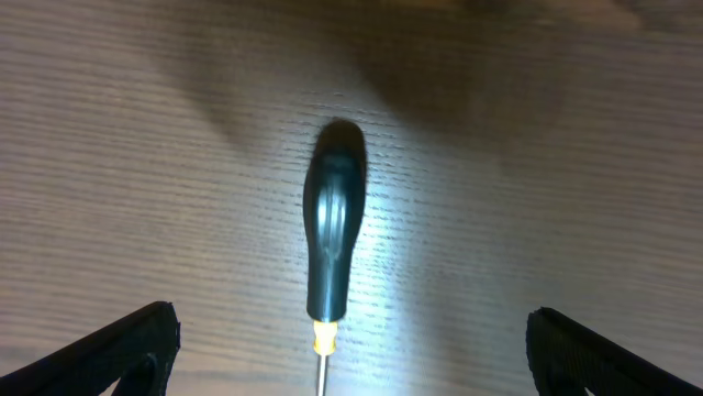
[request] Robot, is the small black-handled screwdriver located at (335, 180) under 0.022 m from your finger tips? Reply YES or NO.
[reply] NO
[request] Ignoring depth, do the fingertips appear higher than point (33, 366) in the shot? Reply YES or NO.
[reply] YES
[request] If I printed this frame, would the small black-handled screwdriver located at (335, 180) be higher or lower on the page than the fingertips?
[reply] higher
